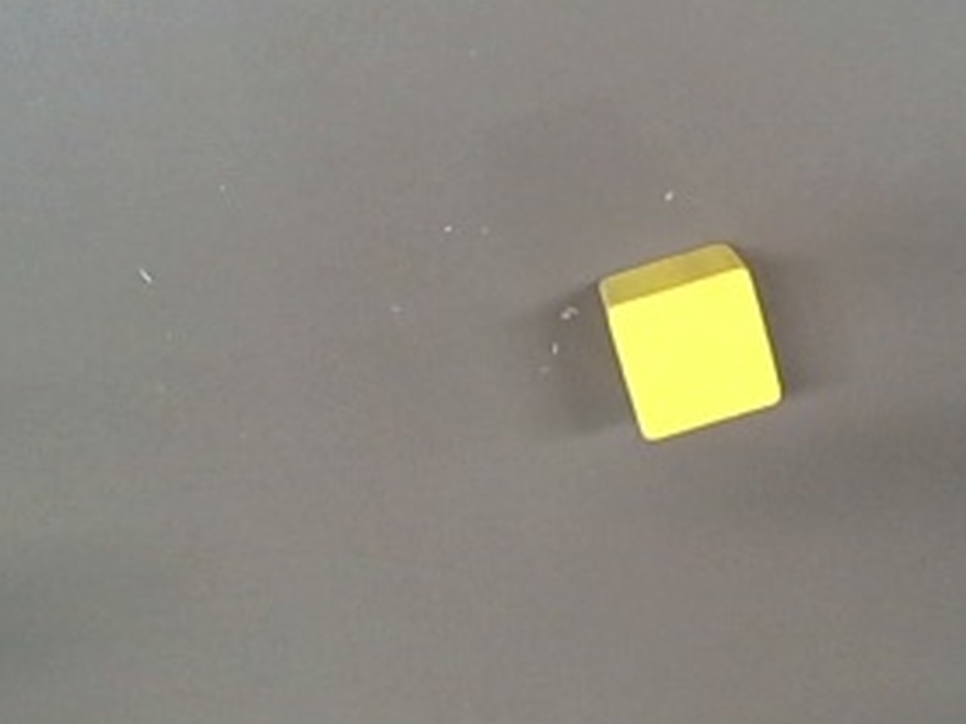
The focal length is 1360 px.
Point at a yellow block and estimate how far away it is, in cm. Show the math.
Pixel: (687, 344)
Endpoints: (667, 256), (715, 424)
Size in the image = √((715 − 667)² + (424 − 256)²) = 175 px
Physical size ≈ 6.2 cm
Depth = focal length × physical size ÷ size in the image = 1360 × 6.2 ÷ 175 = 48.2 cm
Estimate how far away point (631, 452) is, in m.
0.512
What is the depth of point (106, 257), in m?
0.487
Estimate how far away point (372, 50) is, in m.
0.472
